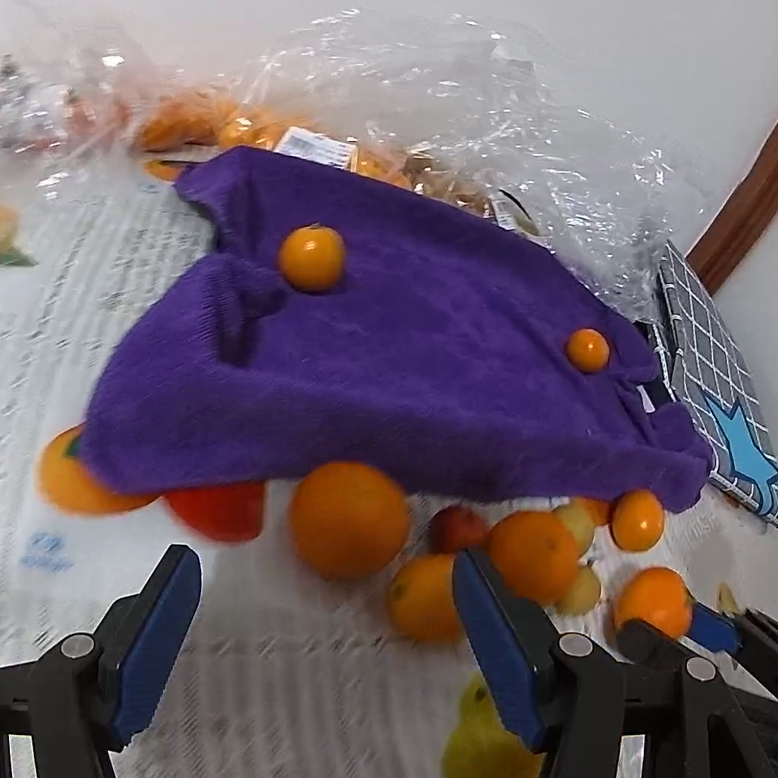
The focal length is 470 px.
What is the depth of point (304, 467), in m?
0.173
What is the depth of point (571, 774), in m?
0.043
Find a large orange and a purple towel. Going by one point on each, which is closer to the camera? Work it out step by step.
Large orange: at (350, 517), depth ≈ 14.3 cm
Purple towel: at (433, 371), depth ≈ 23.6 cm
Compare the depths: 14.3 < 23.6
Closer: large orange
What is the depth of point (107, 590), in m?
0.127
